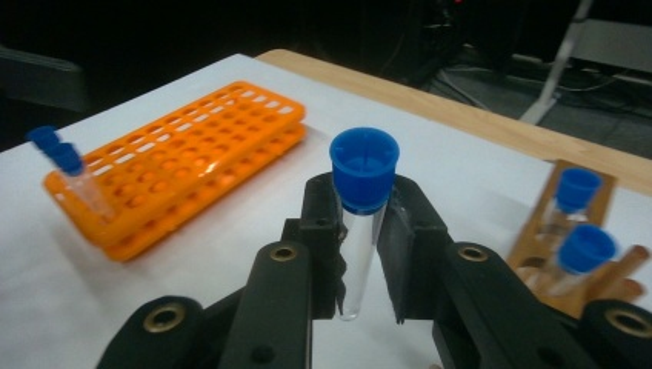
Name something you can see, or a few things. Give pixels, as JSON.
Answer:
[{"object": "clear test tube", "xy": [354, 254]}]

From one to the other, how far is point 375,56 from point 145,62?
37.88 inches

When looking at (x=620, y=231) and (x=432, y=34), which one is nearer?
(x=620, y=231)

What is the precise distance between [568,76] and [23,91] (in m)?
2.15

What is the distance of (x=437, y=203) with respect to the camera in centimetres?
32.0

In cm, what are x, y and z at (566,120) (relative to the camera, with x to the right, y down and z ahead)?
(105.8, -28.3, 144.6)

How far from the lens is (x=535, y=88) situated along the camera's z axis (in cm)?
167.4

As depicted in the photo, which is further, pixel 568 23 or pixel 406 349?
pixel 568 23

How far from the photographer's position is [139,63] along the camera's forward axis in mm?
998

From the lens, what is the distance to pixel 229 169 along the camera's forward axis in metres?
0.34

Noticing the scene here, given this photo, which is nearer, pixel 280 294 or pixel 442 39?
pixel 280 294

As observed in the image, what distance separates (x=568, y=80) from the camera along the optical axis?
1.67 meters

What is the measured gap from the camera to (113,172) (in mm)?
310

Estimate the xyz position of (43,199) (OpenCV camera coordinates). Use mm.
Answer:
(-306, 15, 361)

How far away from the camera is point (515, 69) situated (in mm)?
1828

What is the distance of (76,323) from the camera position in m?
0.25

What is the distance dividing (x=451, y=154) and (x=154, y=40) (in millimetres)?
1015

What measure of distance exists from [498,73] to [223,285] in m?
1.70
